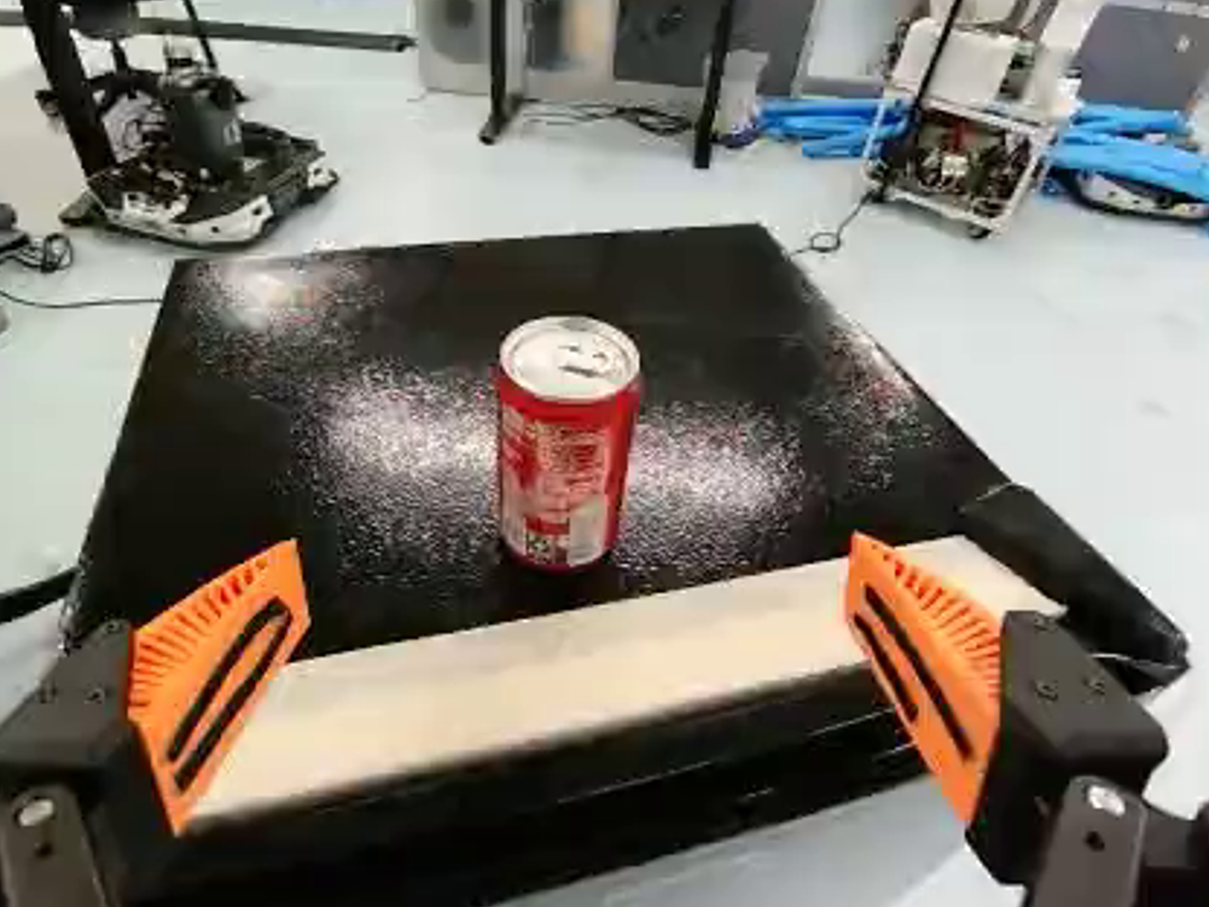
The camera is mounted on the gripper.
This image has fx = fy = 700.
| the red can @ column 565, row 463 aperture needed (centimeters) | 5 |
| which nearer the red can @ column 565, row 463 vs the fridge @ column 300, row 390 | red can |
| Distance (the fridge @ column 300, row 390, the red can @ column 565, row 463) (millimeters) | 204 |
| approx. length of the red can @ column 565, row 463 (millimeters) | 110 |
